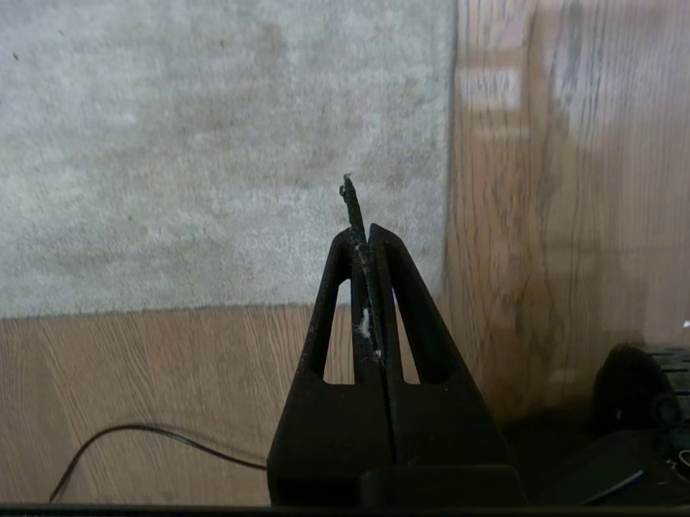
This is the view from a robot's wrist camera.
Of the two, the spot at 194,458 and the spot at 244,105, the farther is the spot at 194,458.
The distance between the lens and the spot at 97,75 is 43.9 cm.
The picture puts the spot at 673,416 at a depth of 44.0 cm.
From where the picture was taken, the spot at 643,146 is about 47.8 cm away.
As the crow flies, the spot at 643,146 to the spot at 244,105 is 40.3 cm.
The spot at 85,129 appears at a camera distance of 45.5 cm.
